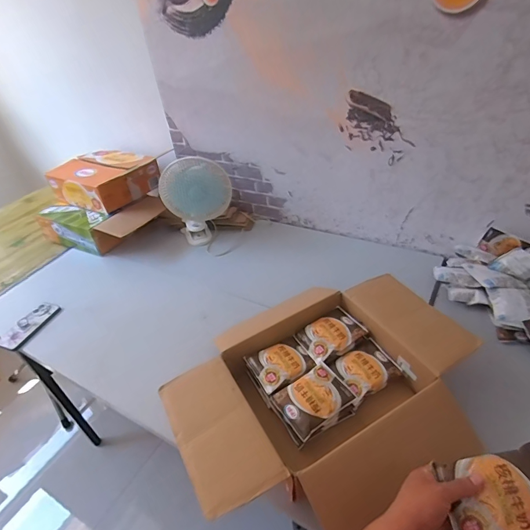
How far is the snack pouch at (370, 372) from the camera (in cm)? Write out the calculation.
Endpoints: (344, 384), (385, 354)
True span ~ 10.7 cm
Span in pixels = sqrt((385 - 344)**2 + (384 - 354)**2) = 51 px
Focal length ~ 370 px
Distance = focal length * true span / span in pixels = 370 * 10.7 / 51 = 77.6 cm
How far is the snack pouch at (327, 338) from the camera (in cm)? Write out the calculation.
Endpoints: (309, 355), (355, 319)
True span ~ 13.1 cm
Span in pixels = sqrt((355 - 309)**2 + (355 - 319)**2) = 58 px
Distance = focal length * true span / span in pixels = 370 * 13.1 / 58 = 83.6 cm
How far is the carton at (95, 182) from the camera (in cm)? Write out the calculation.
Endpoints: (60, 201), (151, 156)
True span ~ 38.1 cm
Span in pixels = sqrt((151 - 60)**2 + (201 - 156)**2) = 102 px
Distance = focal length * true span / span in pixels = 370 * 38.1 / 102 = 138.2 cm
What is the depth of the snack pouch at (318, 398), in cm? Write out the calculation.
Endpoints: (284, 423), (343, 383)
True span ~ 13.7 cm
Span in pixels = sqrt((343 - 284)**2 + (423 - 383)**2) = 71 px
Distance = focal length * true span / span in pixels = 370 * 13.7 / 71 = 71.4 cm
